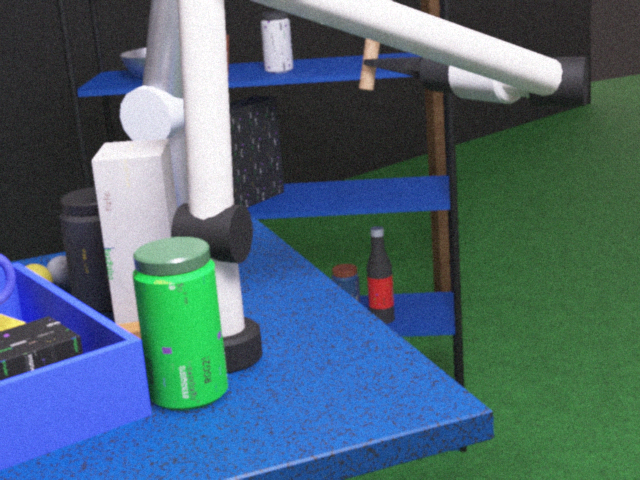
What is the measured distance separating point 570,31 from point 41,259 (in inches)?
192.32

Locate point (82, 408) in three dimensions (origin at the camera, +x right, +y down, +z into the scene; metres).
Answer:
(-0.210, 0.149, 0.980)

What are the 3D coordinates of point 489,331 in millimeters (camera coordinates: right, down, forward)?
(507, 274, 3324)

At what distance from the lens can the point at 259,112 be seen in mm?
2555

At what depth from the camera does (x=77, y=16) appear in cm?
402.2

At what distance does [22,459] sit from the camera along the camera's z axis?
3.138 feet

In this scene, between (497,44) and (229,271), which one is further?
(497,44)

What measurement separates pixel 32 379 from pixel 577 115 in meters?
5.269

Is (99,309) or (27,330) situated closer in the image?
(27,330)

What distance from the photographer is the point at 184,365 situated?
3.298 ft

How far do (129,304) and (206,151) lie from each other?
0.234 meters

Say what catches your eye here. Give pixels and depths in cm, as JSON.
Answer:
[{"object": "cylinder", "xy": [369, 70], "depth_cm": 153.1}]

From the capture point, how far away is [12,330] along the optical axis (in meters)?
1.045

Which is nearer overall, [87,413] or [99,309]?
[87,413]

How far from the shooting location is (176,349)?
1.000m

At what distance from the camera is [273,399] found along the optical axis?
3.393ft

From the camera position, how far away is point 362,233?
4293 mm

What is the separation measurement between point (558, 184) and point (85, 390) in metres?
3.953
